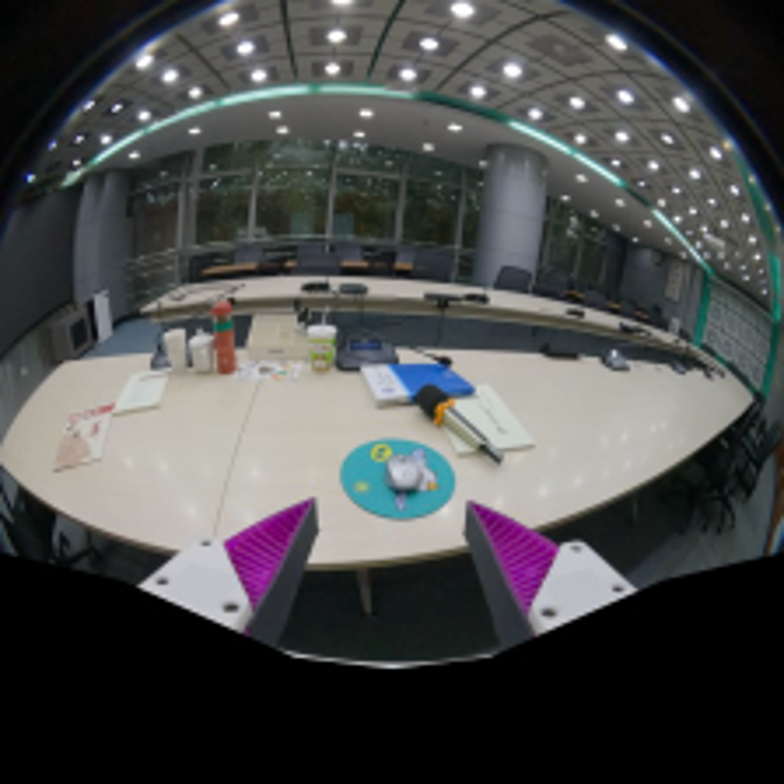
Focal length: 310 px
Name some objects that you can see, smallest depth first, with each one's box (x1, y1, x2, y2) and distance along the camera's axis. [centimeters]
- teal round mouse pad: [340, 438, 455, 518]; 56.8 cm
- white bottle: [189, 329, 214, 374]; 79.4 cm
- red bottle: [210, 301, 238, 374]; 85.0 cm
- green white cup: [308, 326, 336, 371]; 87.0 cm
- blue folder: [388, 364, 476, 399]; 91.2 cm
- black office chair: [294, 242, 340, 276]; 277.2 cm
- black office chair: [368, 248, 396, 276]; 320.3 cm
- black office chair: [581, 290, 606, 312]; 336.6 cm
- black office chair: [413, 248, 455, 284]; 353.3 cm
- black office chair: [494, 266, 532, 294]; 358.2 cm
- black office chair: [189, 252, 228, 284]; 377.7 cm
- black office chair: [532, 273, 567, 301]; 381.4 cm
- black office chair: [234, 242, 284, 276]; 396.5 cm
- black office chair: [336, 242, 364, 262]; 461.3 cm

